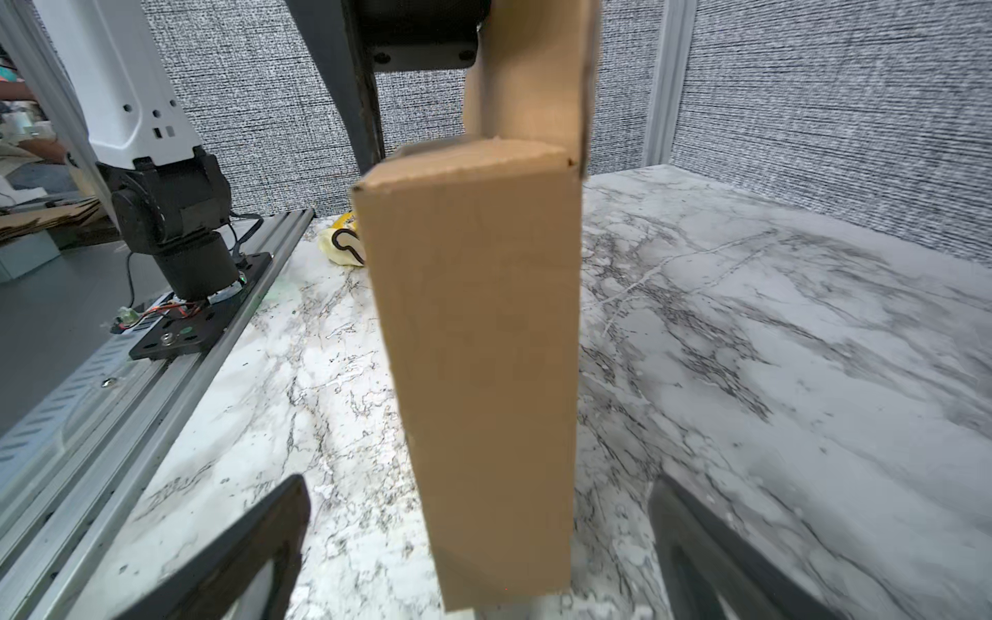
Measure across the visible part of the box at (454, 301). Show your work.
True size ≈ 4.9 cm
Edge pixels: (374, 297), (580, 308)
Apparent size = √((580 − 374)² + (308 − 297)²) = 206 px
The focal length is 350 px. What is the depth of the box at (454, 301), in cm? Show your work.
Distance = focal length × true size ÷ apparent size = 350 × 4.9 ÷ 206 = 8.3 cm
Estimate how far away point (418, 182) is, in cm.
7.2
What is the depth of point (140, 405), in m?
0.273
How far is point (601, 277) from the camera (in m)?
0.371
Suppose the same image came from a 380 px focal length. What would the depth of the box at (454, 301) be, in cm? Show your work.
Distance = focal length × true size ÷ apparent size = 380 × 4.9 ÷ 206 = 9.0 cm
